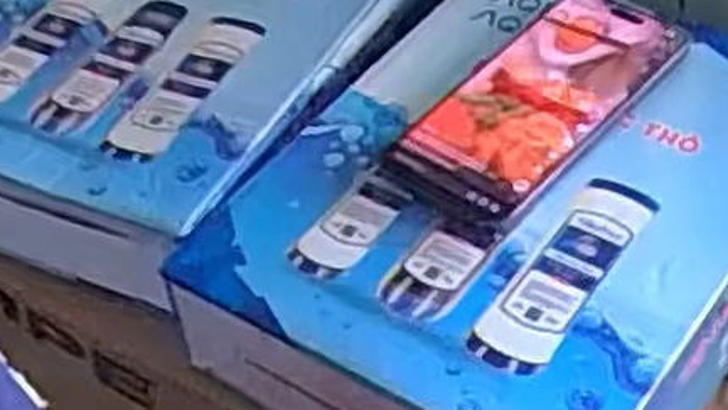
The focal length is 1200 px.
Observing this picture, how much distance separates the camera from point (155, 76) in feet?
2.11

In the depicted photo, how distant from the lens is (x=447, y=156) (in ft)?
1.81

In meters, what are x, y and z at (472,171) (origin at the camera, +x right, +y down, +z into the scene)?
(0.049, -0.015, 0.542)

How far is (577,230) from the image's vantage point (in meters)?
0.52

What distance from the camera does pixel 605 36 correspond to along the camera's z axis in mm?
595

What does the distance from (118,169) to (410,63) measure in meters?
0.16

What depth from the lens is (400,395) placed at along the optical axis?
0.48 meters

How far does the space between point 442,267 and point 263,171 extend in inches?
4.49

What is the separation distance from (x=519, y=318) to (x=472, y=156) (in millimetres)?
89

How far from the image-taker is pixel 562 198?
52.9 cm

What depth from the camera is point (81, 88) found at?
645 millimetres

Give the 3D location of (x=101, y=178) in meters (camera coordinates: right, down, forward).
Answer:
(-0.126, -0.013, 0.594)

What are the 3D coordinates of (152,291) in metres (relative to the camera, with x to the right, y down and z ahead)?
(-0.105, 0.043, 0.613)

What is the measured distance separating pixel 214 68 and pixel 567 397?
0.28m

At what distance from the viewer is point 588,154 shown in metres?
0.54

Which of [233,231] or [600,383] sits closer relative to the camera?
[600,383]

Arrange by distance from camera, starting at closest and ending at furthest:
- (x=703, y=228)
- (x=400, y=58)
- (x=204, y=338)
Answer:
(x=703, y=228), (x=204, y=338), (x=400, y=58)

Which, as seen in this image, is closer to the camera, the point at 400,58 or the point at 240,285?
the point at 240,285

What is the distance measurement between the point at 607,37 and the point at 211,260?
0.738 ft

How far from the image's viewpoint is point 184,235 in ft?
1.82

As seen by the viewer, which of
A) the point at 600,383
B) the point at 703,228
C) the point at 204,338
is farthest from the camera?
the point at 204,338

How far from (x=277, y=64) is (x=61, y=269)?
0.15 m

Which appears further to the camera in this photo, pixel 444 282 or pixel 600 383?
pixel 444 282
